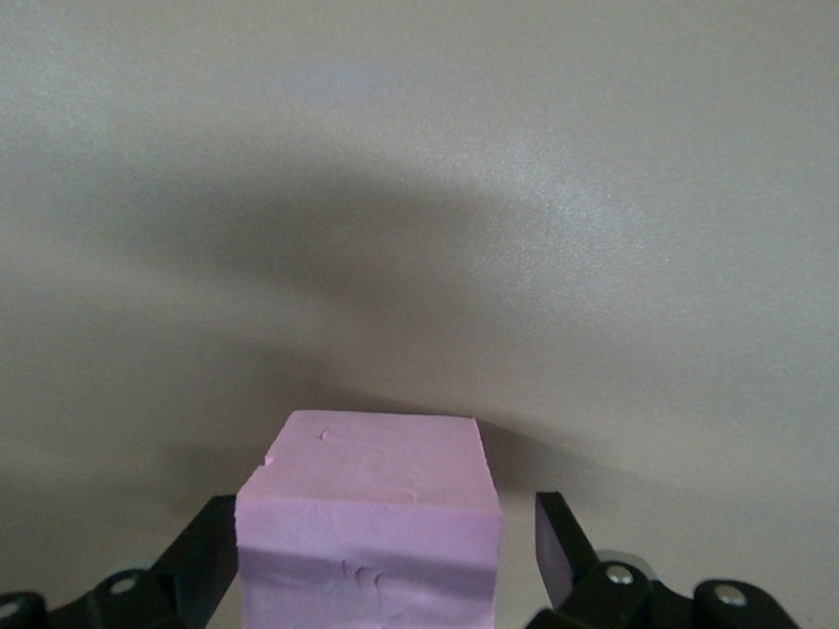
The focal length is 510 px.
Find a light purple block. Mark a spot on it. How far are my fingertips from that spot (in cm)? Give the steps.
Where the fingertips would meet: at (389, 501), depth ≈ 16.4 cm
Light purple block: at (369, 516), depth ≈ 12.0 cm
Forward = object depth - fingertip depth = 12.0 - 16.4 = -4.4 cm
Right of the fingertips ≈ -0.2 cm
Down from the fingertips ≈ -1.2 cm
Straight-line distance = √(forward² + right² + down²) = √((-4.4)² + (-0.2)² + (-1.2)²) = 4.6 cm
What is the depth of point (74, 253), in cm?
16.5
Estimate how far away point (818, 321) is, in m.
0.17
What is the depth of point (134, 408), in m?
0.17
